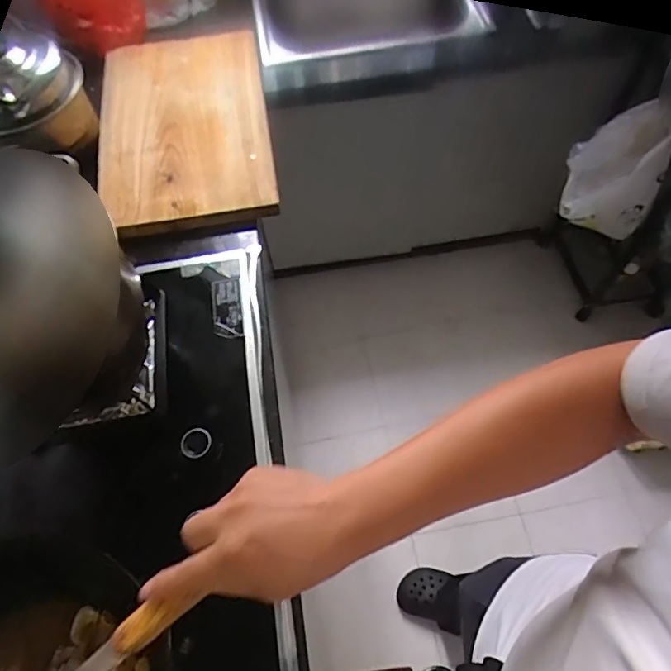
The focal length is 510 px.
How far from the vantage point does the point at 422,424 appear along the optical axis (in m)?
1.540

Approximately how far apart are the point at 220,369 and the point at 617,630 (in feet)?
1.890

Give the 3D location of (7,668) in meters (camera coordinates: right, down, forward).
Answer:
(-0.339, 0.344, 0.527)

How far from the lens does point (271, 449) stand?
720 millimetres

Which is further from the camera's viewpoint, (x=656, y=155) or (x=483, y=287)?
(x=483, y=287)

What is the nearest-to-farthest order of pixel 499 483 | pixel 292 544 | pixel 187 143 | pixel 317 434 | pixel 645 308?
pixel 292 544 < pixel 499 483 < pixel 187 143 < pixel 317 434 < pixel 645 308

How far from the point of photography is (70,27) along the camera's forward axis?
0.972 meters

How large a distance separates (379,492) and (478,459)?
0.078 m

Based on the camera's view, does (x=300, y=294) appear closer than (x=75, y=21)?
No

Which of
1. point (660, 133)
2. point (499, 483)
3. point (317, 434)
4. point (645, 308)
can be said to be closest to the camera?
point (499, 483)

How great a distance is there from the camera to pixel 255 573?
0.332m

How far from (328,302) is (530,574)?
1.179 meters

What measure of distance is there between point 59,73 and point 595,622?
103.9 centimetres

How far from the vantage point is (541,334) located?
179.4 centimetres

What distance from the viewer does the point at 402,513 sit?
0.360 meters

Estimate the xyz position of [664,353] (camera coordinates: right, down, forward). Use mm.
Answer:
(232, 12, 358)

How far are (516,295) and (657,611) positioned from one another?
1582 mm

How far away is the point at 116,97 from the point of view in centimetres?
102.2

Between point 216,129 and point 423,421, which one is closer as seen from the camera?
point 216,129

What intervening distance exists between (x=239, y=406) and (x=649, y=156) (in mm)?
1114

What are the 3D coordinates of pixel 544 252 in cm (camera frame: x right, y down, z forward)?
(67.9, -27.0, 165.5)

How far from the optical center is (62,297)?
24.22 inches

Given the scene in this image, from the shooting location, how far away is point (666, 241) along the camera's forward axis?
129.7 cm
